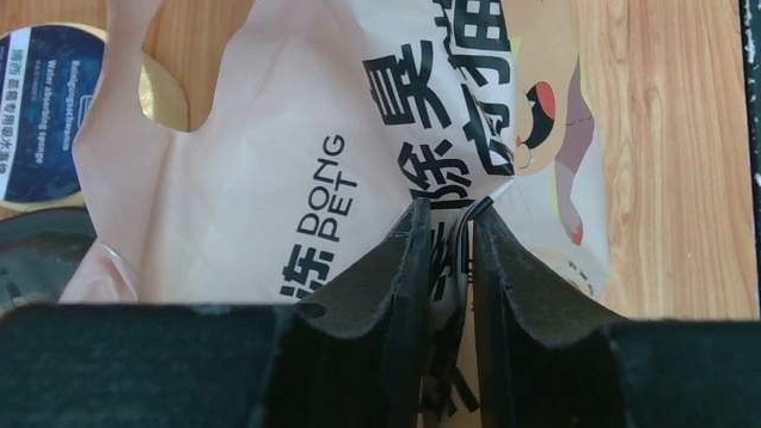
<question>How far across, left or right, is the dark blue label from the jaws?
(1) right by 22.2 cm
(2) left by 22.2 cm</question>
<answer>2</answer>
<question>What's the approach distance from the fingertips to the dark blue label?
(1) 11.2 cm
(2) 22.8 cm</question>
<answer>1</answer>
